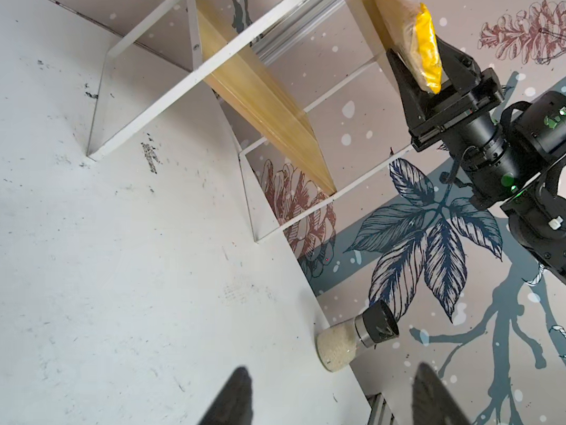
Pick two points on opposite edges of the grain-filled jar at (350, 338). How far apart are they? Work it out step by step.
Actual size ≈ 13.8 cm
Edge pixels: (319, 356), (393, 315)
Size in the image = √((393 − 319)² + (356 − 315)²) = 85 px
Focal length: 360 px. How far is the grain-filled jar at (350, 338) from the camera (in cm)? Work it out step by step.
Distance from the camera = focal length × actual size / size in the image = 360 × 13.8 / 85 = 58.4 cm
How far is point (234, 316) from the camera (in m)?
0.456
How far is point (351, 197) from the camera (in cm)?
76.3
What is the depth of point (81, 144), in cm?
38.5
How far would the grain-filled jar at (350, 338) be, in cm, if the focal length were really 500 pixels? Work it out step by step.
Distance from the camera = focal length × actual size / size in the image = 500 × 13.8 / 85 = 81.2 cm
